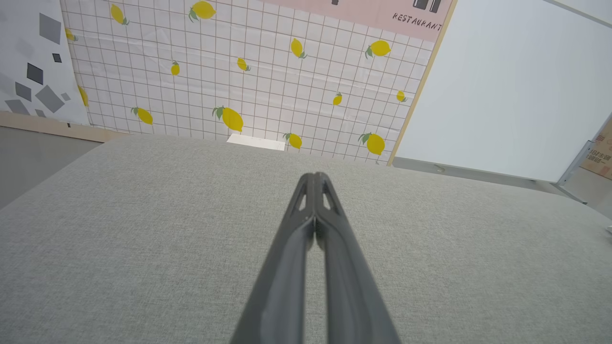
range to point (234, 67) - 84.1 cm.
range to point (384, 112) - 93.0 cm.
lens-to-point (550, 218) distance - 40.9 cm.
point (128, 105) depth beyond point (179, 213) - 63.8 cm.
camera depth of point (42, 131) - 96.6 cm.
